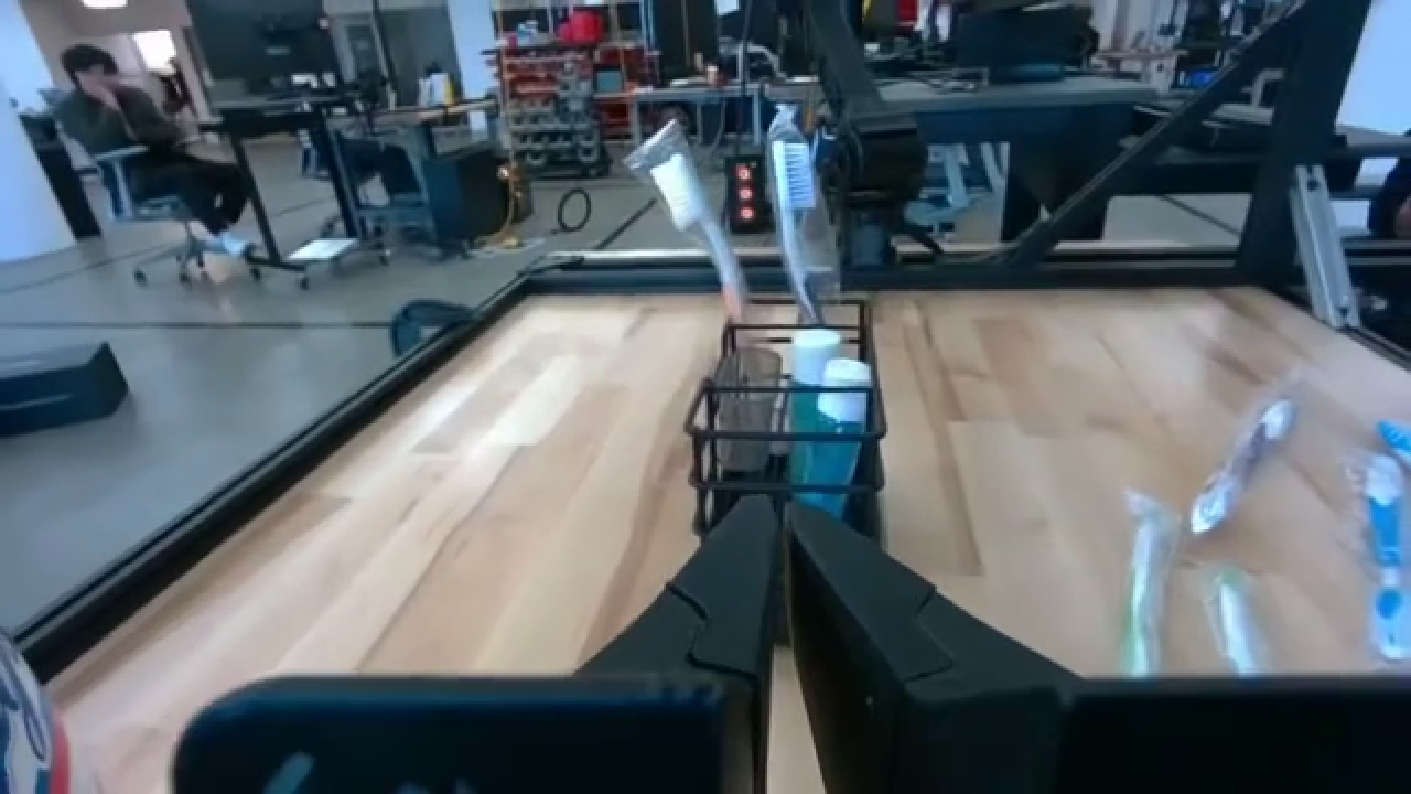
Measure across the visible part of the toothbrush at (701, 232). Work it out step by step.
Real size ≈ 8.3 cm
Edge pixels: (666, 162), (742, 314)
Size in the image = √((742 − 666)² + (314 − 162)²) = 170 px
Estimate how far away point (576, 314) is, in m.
0.69
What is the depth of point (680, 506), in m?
0.40
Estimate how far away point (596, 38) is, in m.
4.01
